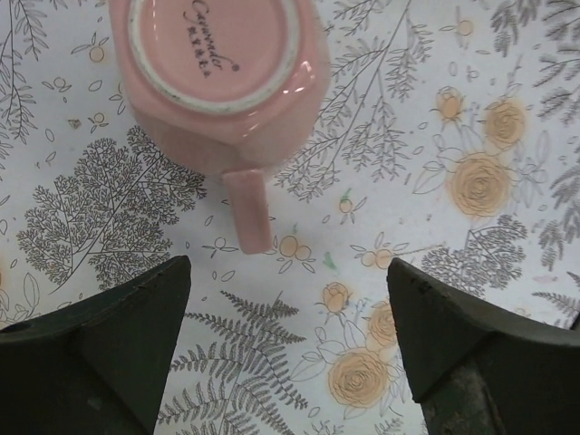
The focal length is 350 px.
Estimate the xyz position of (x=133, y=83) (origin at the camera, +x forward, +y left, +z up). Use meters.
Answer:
(0.104, 0.047, 0.041)

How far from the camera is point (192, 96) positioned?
0.336ft

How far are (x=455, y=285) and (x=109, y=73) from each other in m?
0.248

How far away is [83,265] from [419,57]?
0.238 metres

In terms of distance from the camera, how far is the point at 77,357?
72 millimetres

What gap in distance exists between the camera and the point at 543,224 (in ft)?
0.758

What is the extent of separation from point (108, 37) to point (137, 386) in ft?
0.628

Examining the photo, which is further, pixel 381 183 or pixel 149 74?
pixel 381 183

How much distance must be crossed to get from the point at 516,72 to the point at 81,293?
302mm

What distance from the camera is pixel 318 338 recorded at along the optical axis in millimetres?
224

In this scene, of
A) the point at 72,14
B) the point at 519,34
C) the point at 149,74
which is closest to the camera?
the point at 149,74

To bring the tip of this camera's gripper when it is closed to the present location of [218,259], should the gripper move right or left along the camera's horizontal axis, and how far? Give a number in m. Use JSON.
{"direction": "left", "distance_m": 0.042}

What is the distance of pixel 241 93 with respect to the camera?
0.103 meters

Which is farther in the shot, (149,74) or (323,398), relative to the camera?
(323,398)

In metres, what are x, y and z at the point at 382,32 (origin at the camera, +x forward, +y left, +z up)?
(0.212, -0.055, 0.114)

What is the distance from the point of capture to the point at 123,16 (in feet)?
0.335

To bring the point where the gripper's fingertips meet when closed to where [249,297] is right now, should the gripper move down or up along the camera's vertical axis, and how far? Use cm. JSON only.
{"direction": "down", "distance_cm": 2.8}

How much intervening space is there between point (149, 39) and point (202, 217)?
12.3 cm

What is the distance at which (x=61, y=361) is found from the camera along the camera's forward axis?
0.219 feet

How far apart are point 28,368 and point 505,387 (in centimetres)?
8.6

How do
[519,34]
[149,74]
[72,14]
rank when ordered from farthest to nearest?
[519,34]
[72,14]
[149,74]

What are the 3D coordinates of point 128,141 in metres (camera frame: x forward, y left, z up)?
(0.205, 0.095, 0.046)

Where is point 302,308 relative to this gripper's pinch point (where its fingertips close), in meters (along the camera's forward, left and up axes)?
(0.073, -0.009, -0.036)

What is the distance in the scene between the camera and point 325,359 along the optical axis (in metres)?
0.226

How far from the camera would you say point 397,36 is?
21.3cm

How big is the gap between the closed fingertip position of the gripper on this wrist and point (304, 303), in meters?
0.080
